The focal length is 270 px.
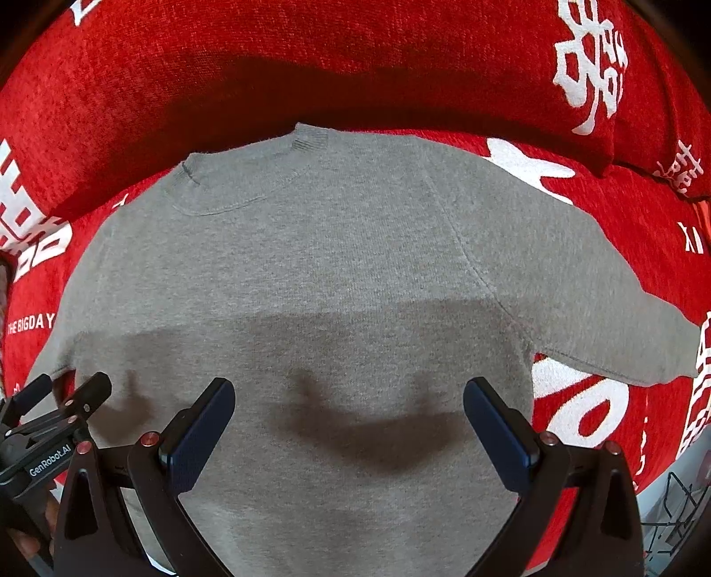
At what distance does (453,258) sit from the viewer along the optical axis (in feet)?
0.59

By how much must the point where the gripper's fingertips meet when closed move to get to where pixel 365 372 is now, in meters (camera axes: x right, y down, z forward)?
(0.009, 0.007, 0.037)

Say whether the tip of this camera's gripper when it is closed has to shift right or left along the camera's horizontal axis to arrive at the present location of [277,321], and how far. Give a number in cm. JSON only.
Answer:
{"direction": "left", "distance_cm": 4.9}

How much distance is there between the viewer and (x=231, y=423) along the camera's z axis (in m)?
0.17

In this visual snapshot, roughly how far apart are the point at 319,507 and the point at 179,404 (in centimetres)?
12.7

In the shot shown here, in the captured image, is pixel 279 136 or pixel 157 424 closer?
pixel 157 424

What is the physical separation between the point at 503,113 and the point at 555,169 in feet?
0.29

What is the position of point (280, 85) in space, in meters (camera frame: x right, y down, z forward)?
(-0.056, -0.178, 0.167)

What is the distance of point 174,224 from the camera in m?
0.21

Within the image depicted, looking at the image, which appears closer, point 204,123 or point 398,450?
point 398,450

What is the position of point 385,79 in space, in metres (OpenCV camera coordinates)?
(0.030, -0.181, 0.166)

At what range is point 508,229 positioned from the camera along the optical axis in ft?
0.61

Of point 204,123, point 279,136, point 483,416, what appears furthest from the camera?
point 279,136

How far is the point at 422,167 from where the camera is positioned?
0.20 m

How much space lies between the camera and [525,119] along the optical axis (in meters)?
0.18

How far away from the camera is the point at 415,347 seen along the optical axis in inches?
6.62

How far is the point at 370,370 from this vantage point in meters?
0.17

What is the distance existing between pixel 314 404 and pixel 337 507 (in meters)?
0.08

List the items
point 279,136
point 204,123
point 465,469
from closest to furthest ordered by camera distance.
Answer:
point 465,469 → point 204,123 → point 279,136

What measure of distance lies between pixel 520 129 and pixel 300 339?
29.8 centimetres

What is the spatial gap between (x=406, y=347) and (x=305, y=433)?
8.5cm

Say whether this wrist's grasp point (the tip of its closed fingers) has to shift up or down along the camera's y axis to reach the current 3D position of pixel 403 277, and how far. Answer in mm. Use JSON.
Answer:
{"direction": "up", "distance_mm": 53}

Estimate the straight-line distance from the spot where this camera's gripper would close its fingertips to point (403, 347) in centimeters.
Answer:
5.2

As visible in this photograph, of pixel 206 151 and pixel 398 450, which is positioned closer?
pixel 398 450

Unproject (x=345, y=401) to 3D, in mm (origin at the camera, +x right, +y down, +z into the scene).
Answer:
(-2, 61, 163)

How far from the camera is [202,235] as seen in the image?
8.04 inches

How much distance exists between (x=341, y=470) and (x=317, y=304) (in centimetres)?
11.1
